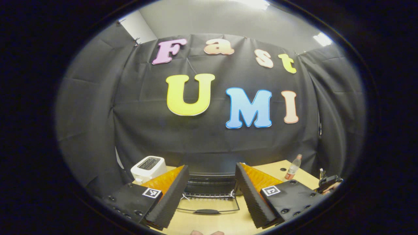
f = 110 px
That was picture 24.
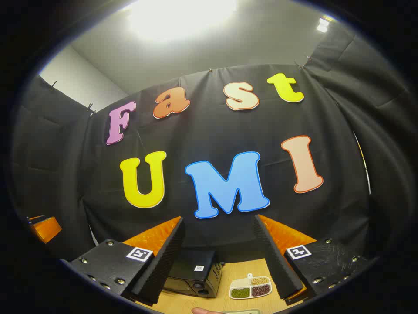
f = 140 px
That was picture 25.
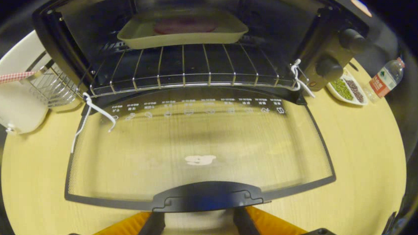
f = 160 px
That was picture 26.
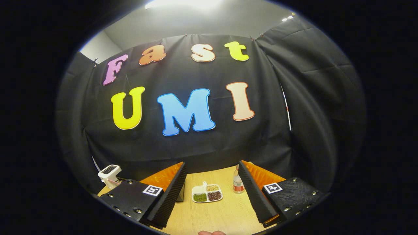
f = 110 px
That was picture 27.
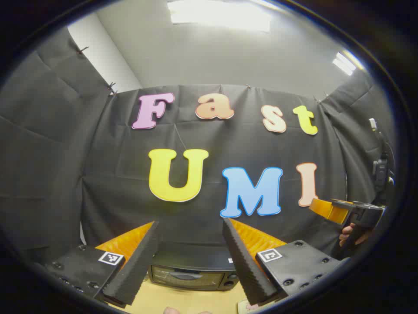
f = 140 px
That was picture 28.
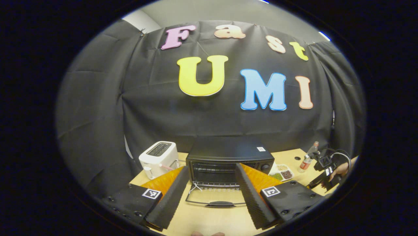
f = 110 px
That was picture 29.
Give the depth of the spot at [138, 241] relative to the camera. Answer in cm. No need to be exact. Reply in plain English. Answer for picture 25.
The camera is separated from the spot at [138, 241] by 8 centimetres.
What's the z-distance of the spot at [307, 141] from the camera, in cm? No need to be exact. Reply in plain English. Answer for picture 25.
The distance from the camera to the spot at [307, 141] is 53 centimetres.
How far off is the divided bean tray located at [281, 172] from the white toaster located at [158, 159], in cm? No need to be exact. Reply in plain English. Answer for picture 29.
In the real scene, the white toaster located at [158, 159] and the divided bean tray located at [281, 172] are separated by 65 centimetres, point to point.
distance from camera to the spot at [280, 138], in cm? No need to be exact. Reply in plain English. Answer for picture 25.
Seen from the camera, the spot at [280, 138] lies at a depth of 57 centimetres.
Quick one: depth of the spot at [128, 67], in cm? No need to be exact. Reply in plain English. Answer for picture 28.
Along the camera's viewing axis, the spot at [128, 67] is 157 centimetres out.
